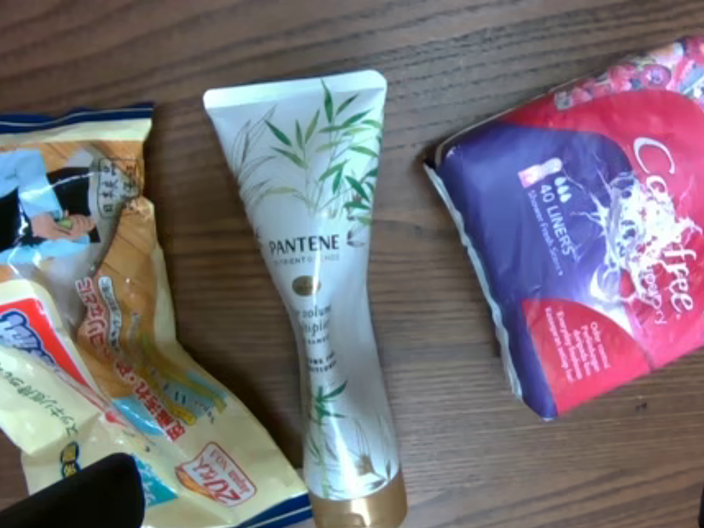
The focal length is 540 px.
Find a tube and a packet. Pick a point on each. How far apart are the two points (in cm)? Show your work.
Tube: pixel (299, 125), depth ≈ 21.8 cm
Packet: pixel (594, 182), depth ≈ 20.6 cm
Difference in the image plane ≈ 12.0 cm
Depth difference = 21.8 - 20.6 = 1.2 cm
Straight-line distance = sqrt(difference in the image plane^2 + depth difference^2) = sqrt(12.0^2 + 1.2^2) = 12.1 cm
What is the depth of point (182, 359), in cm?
25.2
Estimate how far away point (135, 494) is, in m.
0.095
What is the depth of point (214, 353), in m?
0.270
